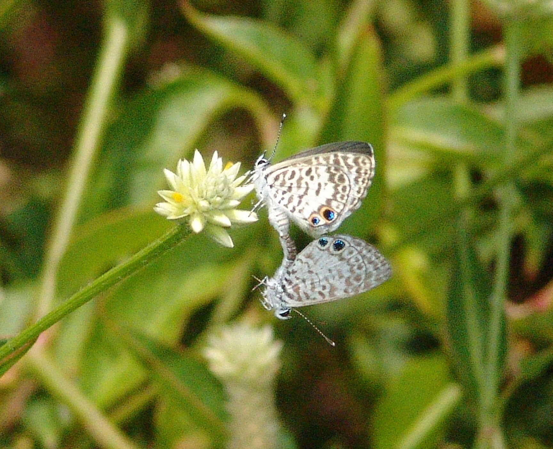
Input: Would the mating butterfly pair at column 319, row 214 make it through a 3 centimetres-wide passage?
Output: yes
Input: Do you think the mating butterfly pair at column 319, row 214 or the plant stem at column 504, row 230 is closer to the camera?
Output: the mating butterfly pair
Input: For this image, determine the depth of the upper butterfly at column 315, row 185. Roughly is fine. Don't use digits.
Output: thirteen centimetres
